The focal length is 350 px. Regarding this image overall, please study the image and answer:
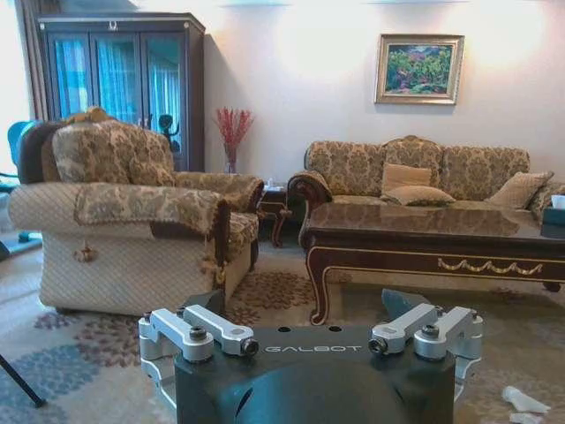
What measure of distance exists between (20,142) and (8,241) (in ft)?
6.08

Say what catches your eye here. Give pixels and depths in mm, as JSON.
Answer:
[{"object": "table", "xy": [441, 252], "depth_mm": 1608}]

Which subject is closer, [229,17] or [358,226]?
[358,226]

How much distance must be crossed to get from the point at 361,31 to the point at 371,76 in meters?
0.45

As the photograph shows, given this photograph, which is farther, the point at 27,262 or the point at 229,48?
the point at 229,48

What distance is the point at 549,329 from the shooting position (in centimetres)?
177.1

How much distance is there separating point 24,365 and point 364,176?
2860 mm

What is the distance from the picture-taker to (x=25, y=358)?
1.40m

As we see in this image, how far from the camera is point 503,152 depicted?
126.28 inches

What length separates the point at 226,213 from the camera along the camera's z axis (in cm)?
164.3

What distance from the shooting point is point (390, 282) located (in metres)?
2.38

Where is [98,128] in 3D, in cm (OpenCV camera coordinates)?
(-93.5, -44.5, 174.1)

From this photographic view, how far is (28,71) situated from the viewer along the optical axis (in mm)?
3416

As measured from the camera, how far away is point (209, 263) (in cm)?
143.2

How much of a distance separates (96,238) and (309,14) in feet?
10.05

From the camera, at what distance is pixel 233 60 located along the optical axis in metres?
3.64

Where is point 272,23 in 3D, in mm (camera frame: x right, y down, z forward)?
(-117, -1976, 3529)

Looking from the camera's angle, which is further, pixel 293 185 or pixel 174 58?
pixel 174 58
